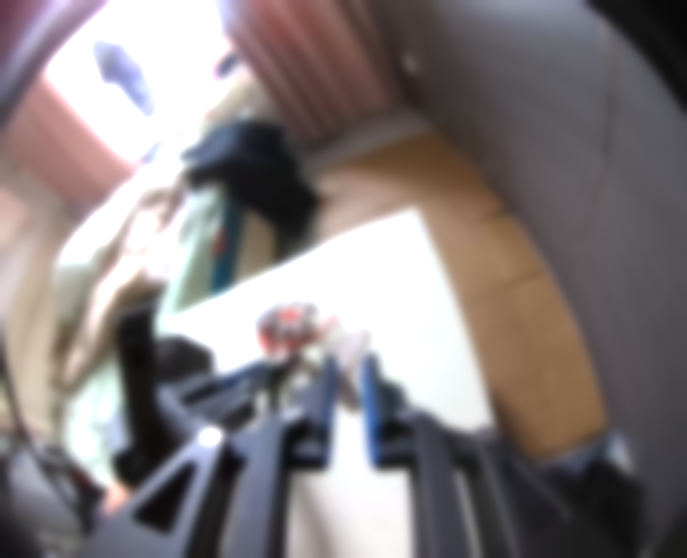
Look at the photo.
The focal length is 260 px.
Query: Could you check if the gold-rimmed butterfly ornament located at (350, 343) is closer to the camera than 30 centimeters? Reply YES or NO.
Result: YES
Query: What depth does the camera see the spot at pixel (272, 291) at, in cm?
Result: 31.2 centimeters
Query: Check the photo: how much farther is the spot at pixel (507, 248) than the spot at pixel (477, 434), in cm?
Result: 59.0 centimeters
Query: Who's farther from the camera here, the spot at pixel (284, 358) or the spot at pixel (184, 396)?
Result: The spot at pixel (284, 358)
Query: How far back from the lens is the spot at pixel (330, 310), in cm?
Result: 26.2 centimeters
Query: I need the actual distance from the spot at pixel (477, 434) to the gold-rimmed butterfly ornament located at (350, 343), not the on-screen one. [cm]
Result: 9.9 centimeters
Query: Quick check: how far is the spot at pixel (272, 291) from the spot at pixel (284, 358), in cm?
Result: 8.9 centimeters
